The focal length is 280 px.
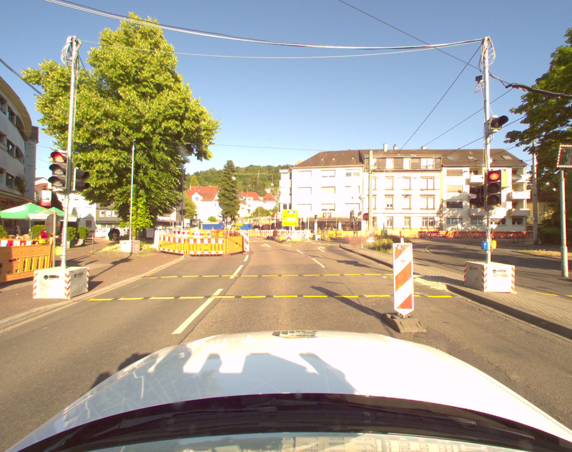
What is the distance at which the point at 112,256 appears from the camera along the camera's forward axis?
556 inches

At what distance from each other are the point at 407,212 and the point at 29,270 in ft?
157

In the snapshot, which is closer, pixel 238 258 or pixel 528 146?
pixel 238 258

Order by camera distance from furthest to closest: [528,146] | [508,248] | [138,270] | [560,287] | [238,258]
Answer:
1. [508,248]
2. [528,146]
3. [238,258]
4. [138,270]
5. [560,287]

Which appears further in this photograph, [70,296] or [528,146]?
[528,146]

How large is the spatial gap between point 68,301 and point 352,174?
151 ft

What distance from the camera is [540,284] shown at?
776cm

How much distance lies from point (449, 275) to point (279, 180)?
44.5 meters

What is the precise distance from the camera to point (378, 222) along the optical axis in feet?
154

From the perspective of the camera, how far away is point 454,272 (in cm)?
899

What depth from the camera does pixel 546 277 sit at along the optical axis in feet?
29.5

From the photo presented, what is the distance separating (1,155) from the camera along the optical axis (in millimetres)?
20984

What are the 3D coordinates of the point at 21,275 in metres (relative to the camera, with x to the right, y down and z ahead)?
(-7.20, 1.34, 7.66)

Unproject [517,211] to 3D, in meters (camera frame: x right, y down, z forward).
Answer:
(38.02, -2.30, 44.36)

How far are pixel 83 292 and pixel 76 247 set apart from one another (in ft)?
52.4

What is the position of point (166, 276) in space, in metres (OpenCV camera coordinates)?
(-3.96, 1.65, 9.23)

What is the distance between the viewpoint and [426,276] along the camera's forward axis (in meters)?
8.01

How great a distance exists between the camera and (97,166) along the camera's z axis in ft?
46.3

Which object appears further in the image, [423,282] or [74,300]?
[423,282]

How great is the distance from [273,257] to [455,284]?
883cm

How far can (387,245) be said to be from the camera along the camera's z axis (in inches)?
678

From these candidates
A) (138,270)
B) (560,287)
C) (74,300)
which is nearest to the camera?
(74,300)

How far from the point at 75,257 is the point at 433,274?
51.6 feet
